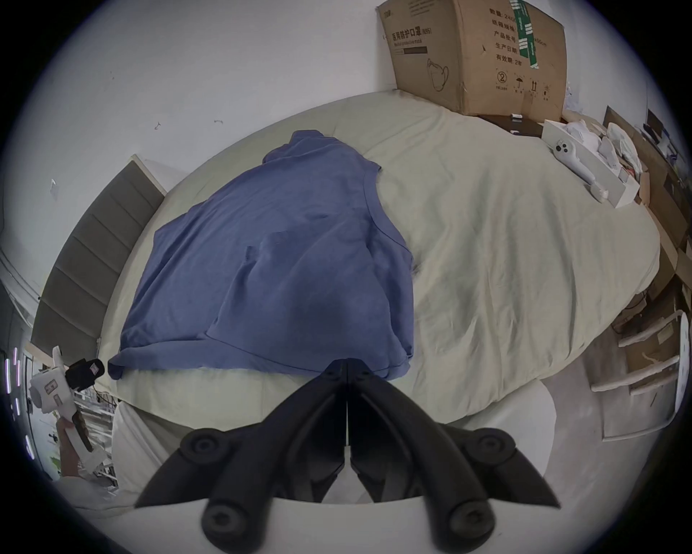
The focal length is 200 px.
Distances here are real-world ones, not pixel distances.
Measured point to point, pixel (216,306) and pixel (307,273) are 15.0 centimeters apart.
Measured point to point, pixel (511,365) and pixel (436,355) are 7.3 centimeters apart.
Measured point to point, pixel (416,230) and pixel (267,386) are 23.6 centimeters apart.
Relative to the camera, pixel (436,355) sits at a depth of 15.6 centimeters.
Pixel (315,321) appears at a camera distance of 19.6 centimeters.
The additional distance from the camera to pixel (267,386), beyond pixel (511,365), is 4.8 centimeters.
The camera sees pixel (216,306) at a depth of 25.3 centimeters.
